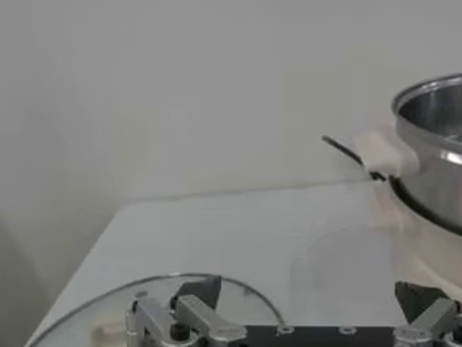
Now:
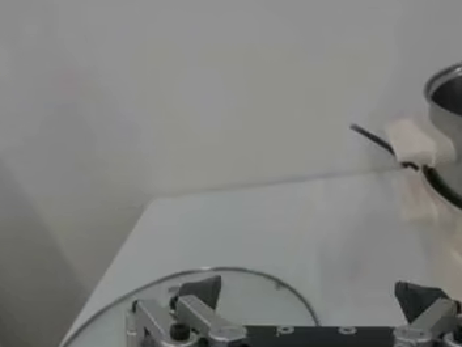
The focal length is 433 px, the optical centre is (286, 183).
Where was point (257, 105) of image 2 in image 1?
[230, 113]
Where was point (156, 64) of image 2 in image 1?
[130, 69]
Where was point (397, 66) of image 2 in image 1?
[368, 80]
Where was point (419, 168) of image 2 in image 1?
[386, 178]
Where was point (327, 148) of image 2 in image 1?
[299, 158]
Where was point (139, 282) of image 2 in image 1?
[105, 287]
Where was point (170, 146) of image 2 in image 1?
[142, 150]
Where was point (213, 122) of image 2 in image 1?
[186, 128]
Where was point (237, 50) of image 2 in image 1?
[212, 58]
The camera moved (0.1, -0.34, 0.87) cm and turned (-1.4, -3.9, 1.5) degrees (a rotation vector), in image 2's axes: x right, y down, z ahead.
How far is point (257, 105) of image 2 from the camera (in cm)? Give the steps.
In image 1: (230, 113)
Lens distortion: small
Corrected for the turn = (230, 113) rotated by (1.4, 3.9, -1.5) degrees = (258, 104)
Disparity in x = 258 − 257 = 1 px, too small to triangulate
Depth ≈ 69.6 cm
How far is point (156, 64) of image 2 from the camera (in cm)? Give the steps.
In image 1: (130, 69)
Lens distortion: small
Corrected for the turn = (130, 69) rotated by (1.4, 3.9, -1.5) degrees = (159, 64)
Disparity in x = 159 − 156 = 3 px, too small to triangulate
Depth ≈ 67.0 cm
